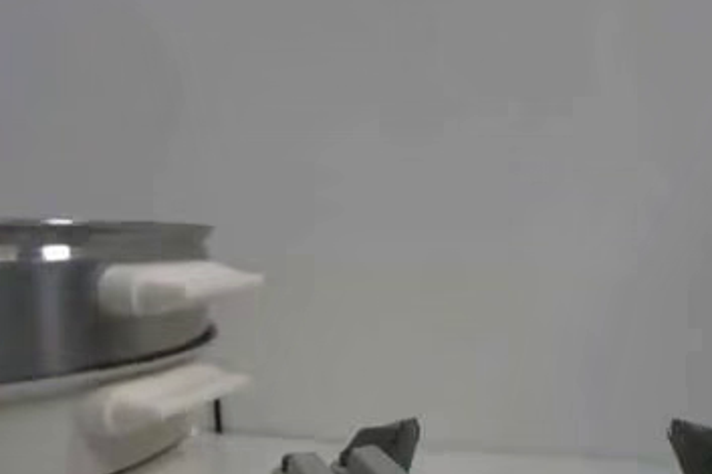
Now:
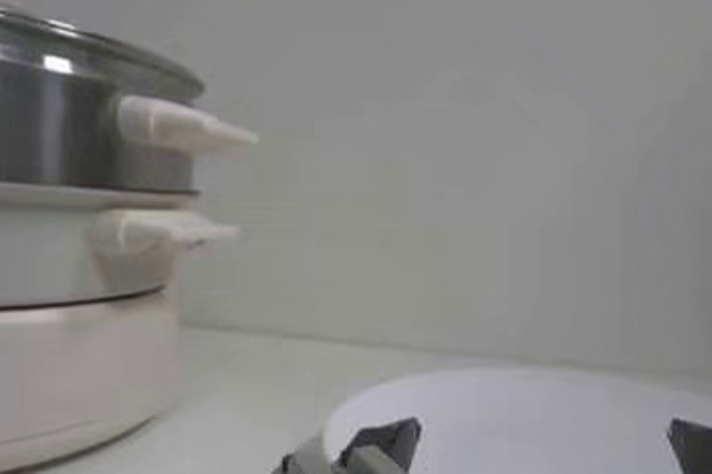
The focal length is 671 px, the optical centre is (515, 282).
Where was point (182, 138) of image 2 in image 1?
[164, 306]
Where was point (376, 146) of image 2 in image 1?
[418, 239]
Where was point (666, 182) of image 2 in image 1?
out of view
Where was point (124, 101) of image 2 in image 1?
[104, 277]
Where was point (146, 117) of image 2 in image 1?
[128, 291]
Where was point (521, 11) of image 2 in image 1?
[558, 85]
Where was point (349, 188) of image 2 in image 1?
[394, 284]
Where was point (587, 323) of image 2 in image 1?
[657, 411]
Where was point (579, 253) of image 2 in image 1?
[642, 336]
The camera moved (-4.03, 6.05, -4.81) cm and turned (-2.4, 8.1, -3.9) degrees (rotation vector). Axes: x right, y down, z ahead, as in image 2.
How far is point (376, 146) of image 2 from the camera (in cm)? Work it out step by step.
Match in image 1: (418, 239)
Lens distortion: small
With the camera's turn undone = (418, 239) rotated by (2.4, -8.1, 3.9) degrees = (322, 199)
Disparity in x = 322 - 376 = -54 px
Pixels from centre = 322 - 515 = -193 px
Depth = (focal length * move right - pixels from centre * move ahead) / disparity = (671 * (-4.03) - (-193) * (-4.81)) / (-54) = (-2704.13 - 928.33) / (-54) = -3632.46 / (-54) = 67.3 cm
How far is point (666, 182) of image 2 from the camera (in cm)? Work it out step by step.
Match in image 1: out of view, so can't triangulate
Depth ≈ 69.8 cm
